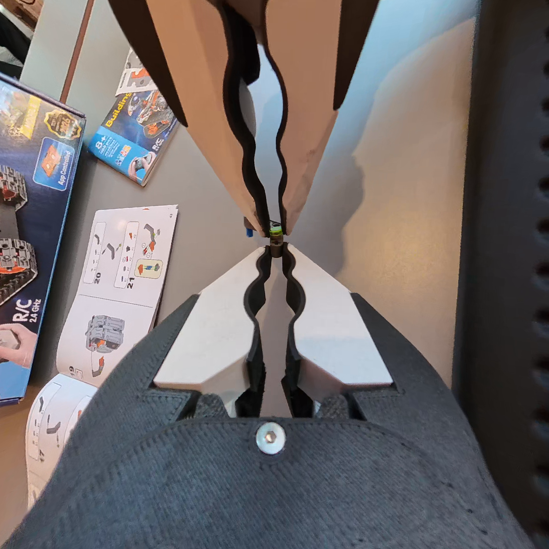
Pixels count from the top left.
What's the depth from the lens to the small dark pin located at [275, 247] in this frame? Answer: 5.3 inches
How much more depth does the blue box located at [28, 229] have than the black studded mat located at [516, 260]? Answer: 5.3 inches
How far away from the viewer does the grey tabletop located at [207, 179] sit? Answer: 9.2 inches
